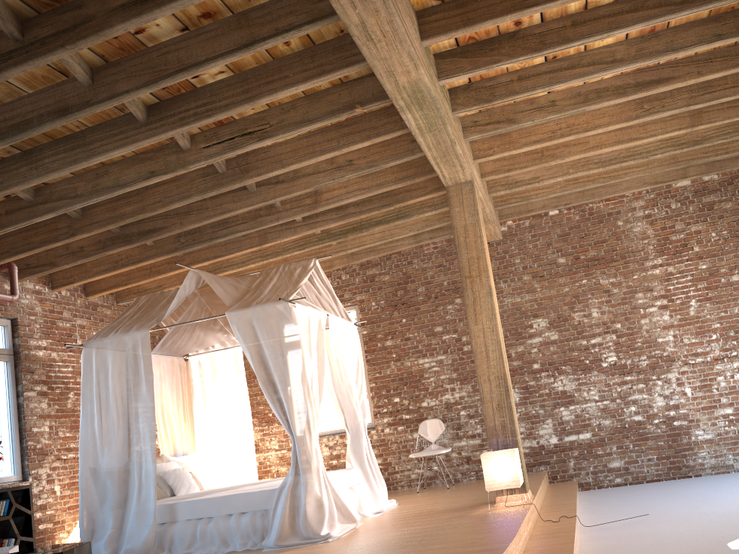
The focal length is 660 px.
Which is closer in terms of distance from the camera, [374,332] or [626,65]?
[626,65]

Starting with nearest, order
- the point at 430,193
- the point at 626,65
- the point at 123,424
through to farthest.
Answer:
1. the point at 626,65
2. the point at 123,424
3. the point at 430,193

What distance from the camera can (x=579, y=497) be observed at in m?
7.69

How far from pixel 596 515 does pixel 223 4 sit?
5488mm

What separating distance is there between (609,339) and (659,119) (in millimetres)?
2835

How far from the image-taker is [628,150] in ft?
24.8

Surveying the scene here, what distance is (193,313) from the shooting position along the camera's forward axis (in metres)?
7.53

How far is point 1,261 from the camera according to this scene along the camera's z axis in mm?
6985

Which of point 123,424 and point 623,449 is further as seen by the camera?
point 623,449

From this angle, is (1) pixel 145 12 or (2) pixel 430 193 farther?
(2) pixel 430 193

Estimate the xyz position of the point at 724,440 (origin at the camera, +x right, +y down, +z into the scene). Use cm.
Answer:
(433, 199, 777)

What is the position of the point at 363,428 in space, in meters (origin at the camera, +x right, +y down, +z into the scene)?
(-0.06, 1.66, 7.16)

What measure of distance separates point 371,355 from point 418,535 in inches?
176

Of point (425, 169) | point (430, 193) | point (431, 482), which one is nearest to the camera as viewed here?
point (425, 169)

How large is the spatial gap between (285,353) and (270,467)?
4192 millimetres

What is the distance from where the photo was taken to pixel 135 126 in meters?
5.28

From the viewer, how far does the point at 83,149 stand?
539 cm

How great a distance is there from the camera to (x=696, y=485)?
7.19 m

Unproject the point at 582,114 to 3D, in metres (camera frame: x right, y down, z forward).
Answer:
(2.09, -1.59, 6.62)

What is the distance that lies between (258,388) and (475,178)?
4.83 m

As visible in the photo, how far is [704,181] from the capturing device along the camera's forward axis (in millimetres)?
8413

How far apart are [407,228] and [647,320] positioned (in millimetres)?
3311

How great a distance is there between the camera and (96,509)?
6.15 m
